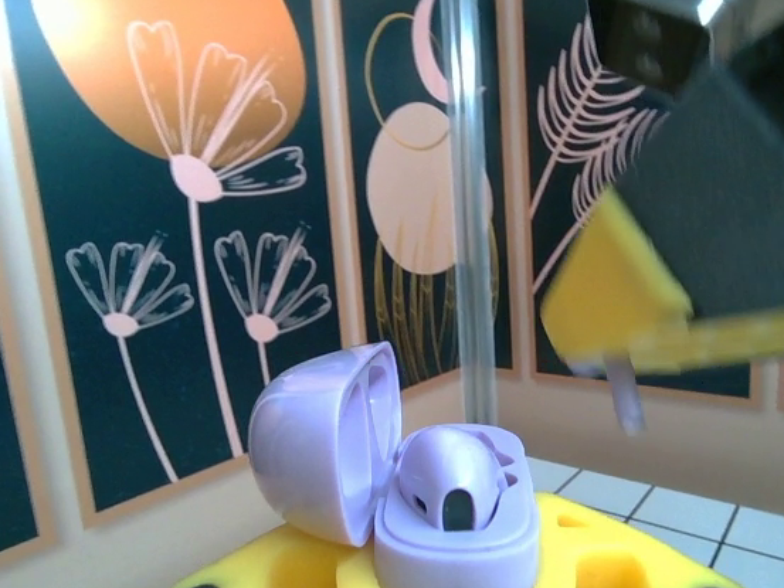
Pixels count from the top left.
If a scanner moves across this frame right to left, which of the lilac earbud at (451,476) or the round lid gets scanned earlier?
the lilac earbud
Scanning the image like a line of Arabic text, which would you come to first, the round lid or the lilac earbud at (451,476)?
the lilac earbud
